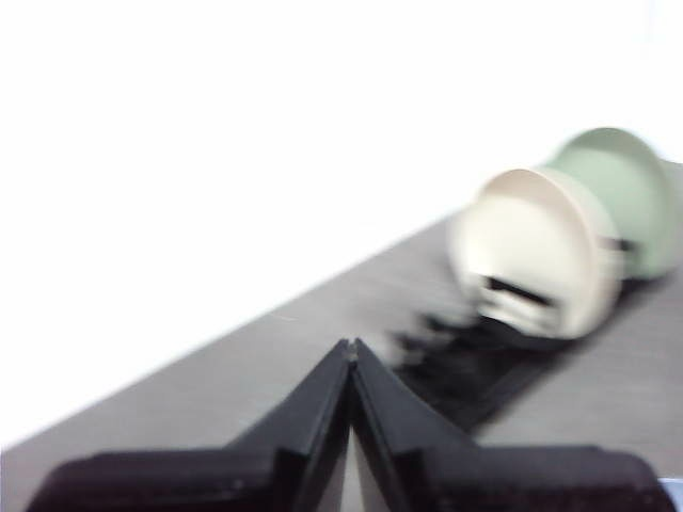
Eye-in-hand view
How far is the rack near (470, 368) from me, looking through this camera? Answer in centimetres. Reply in plain English. (Use 'unknown' if it's out of view.)

Depth: 54.2 cm.

How far does the spot at pixel (318, 292) lie from the point of view of this shot? Answer in centimetres. Reply in plain English.

Close to 81.5 cm.

Looking at this photo, what's the depth of the spot at pixel (584, 266)? Answer in centimetres. Reply in plain English.

51.2 cm from the camera.

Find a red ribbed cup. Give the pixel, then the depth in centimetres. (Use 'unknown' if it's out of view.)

unknown

